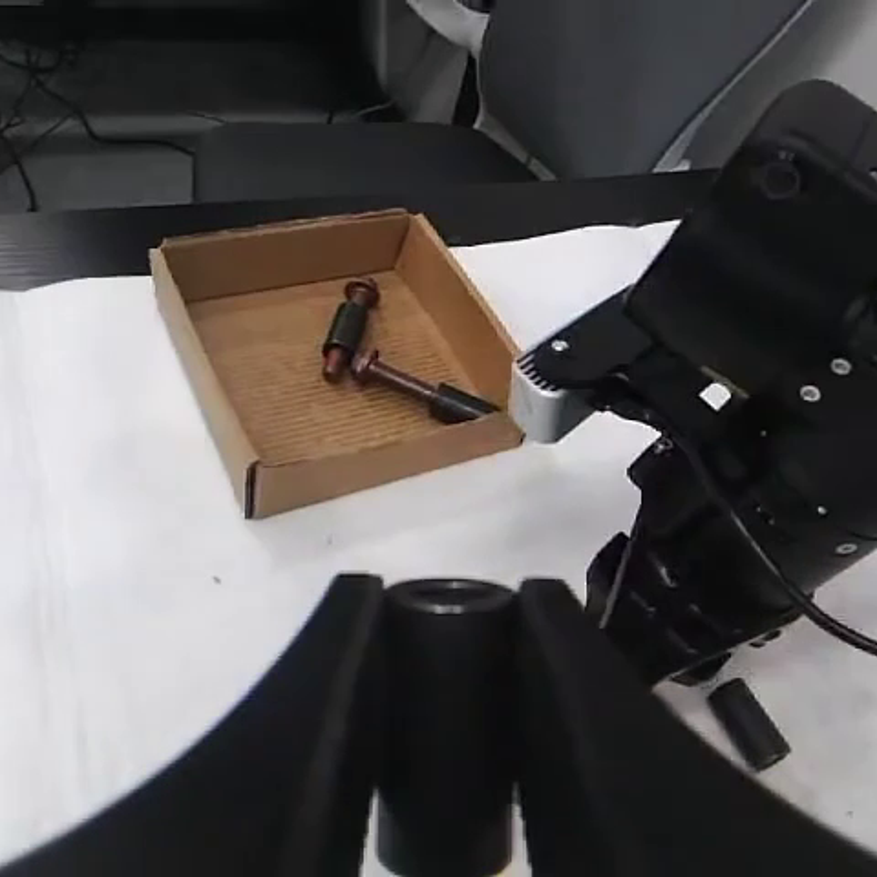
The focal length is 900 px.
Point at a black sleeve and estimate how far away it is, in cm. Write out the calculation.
Location: (443, 731)
Endpoints: (386, 728), (517, 728)
Size in pixels = 517 - 386 = 131 px
Real size: about 1.6 cm
Depth = focal length * real size / size in pixels = 900 * 1.6 / 131 = 11.0 cm
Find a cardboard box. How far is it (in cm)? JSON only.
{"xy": [384, 457], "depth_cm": 41.9}
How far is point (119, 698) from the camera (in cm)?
34.4
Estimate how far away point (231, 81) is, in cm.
204.9
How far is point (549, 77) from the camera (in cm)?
109.7
